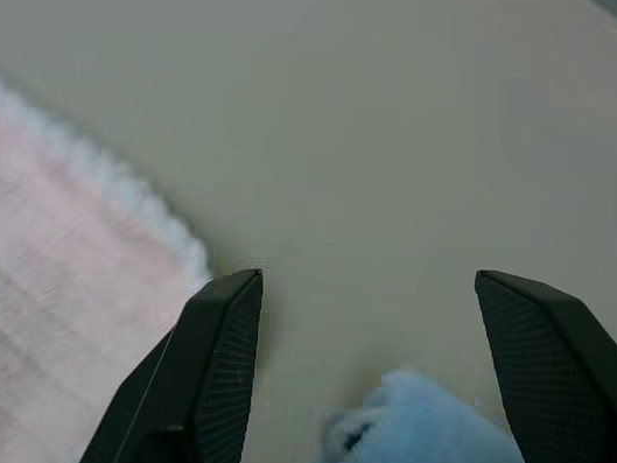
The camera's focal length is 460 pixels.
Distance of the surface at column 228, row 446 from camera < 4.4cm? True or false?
false

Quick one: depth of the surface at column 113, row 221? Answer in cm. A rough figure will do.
18cm

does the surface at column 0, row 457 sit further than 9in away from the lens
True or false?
false

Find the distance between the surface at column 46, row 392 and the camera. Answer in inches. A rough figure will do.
6in

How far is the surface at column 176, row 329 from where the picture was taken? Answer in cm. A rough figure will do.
7cm

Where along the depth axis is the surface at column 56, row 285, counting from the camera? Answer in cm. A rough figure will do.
16cm

